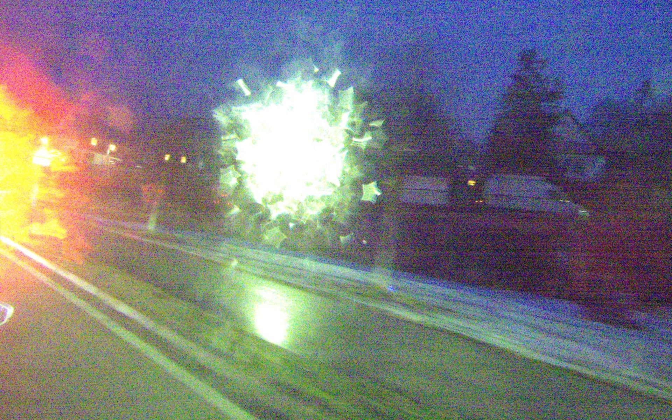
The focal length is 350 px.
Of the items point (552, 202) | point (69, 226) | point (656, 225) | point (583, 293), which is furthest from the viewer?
point (552, 202)

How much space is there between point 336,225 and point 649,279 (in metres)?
14.8

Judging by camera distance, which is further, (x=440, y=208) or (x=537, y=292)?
(x=440, y=208)

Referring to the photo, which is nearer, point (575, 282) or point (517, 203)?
point (575, 282)

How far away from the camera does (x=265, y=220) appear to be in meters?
23.3

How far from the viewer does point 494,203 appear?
22.3 m

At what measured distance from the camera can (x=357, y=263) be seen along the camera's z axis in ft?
61.1

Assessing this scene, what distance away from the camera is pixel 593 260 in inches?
556

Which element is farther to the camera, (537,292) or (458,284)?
(537,292)

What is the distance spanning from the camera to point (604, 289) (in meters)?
13.9

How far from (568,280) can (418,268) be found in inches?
286

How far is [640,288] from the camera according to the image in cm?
1314

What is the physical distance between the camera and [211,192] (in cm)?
2492

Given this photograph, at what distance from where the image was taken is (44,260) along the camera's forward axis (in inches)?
256

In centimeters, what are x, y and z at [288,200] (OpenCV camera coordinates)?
(-327, -125, 2302)

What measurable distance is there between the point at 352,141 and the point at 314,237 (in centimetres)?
1342

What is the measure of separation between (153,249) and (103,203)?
22.9 meters

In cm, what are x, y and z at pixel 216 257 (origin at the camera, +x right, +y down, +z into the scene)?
(-371, 112, 1058)

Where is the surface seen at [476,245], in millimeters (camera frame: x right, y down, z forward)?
(7632, 1389, 19014)

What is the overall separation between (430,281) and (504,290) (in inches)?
179

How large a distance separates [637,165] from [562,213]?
4.00 metres

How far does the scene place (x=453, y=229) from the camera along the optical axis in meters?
19.6

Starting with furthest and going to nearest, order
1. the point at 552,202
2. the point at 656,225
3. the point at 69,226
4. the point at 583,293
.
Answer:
the point at 552,202 > the point at 656,225 > the point at 583,293 > the point at 69,226
